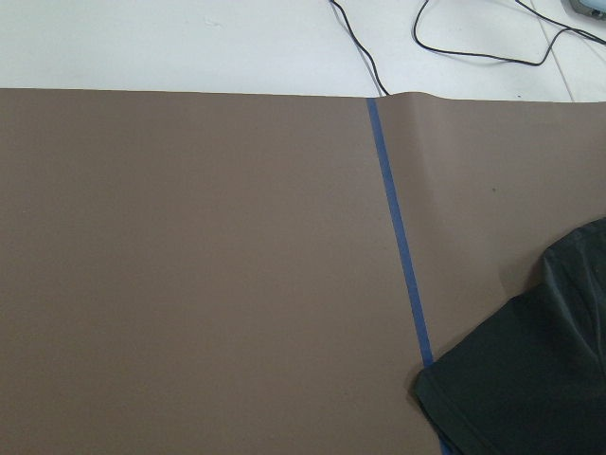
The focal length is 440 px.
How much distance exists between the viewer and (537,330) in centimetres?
41.7

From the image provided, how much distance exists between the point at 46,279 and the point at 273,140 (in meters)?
0.231

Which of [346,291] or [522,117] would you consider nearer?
[346,291]

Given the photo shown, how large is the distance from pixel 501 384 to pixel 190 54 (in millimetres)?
523

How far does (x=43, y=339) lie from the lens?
32.9 cm

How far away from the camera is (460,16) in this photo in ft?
2.373

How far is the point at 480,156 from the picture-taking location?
0.483 metres

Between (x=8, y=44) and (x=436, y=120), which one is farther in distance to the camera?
(x=8, y=44)

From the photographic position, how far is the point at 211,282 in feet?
1.217

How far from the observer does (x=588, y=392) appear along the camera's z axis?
40.5 centimetres

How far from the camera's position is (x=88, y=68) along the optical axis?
535 millimetres

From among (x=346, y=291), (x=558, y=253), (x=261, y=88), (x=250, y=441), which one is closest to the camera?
(x=250, y=441)

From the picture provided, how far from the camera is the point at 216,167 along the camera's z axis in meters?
0.411

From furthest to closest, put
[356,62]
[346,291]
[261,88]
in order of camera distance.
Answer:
1. [356,62]
2. [261,88]
3. [346,291]

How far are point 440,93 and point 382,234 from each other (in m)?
0.333

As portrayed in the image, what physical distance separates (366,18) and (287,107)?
319 millimetres

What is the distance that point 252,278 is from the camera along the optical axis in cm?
38.0

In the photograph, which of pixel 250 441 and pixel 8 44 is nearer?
pixel 250 441

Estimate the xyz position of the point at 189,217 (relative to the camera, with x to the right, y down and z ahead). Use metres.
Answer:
(-0.100, -0.011, 0.388)

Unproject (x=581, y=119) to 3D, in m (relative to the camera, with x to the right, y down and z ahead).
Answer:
(0.342, -0.135, 0.539)

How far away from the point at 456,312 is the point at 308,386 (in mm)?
157

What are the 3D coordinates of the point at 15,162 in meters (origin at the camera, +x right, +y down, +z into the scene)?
(-0.245, -0.058, 0.374)

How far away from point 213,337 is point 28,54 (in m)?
0.427
